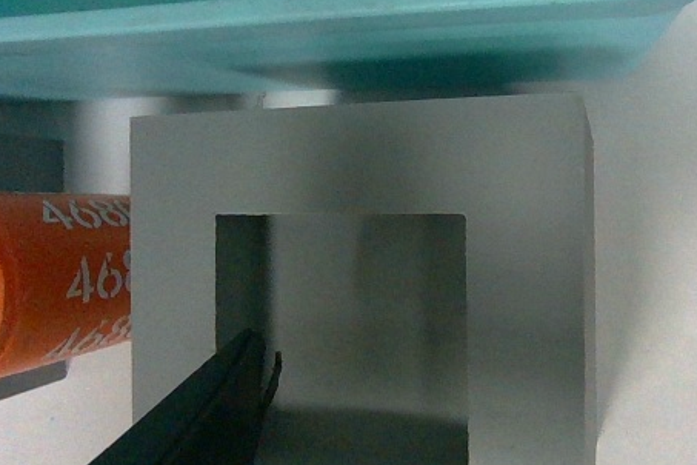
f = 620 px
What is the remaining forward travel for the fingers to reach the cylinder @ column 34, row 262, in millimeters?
39 millimeters

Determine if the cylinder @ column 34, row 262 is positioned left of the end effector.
yes

